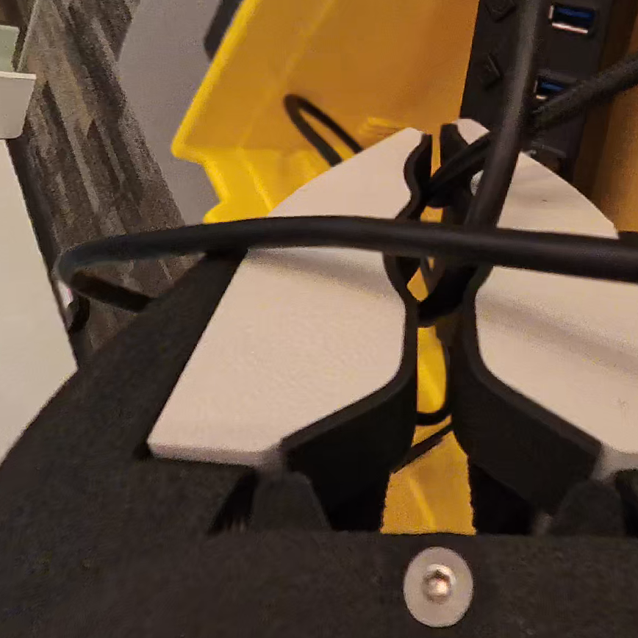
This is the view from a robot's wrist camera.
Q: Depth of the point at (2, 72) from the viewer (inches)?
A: The point at (2, 72) sits about 121.4 in away.
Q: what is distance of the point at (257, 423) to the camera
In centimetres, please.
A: Approximately 7.4 cm.
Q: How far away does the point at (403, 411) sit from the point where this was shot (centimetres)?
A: Looks like 7.6 cm.
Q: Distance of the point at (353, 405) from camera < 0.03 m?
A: Nope
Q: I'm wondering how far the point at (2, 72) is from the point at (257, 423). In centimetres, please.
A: I'd say 359.7 cm.
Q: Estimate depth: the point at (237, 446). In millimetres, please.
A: 72 mm or so.
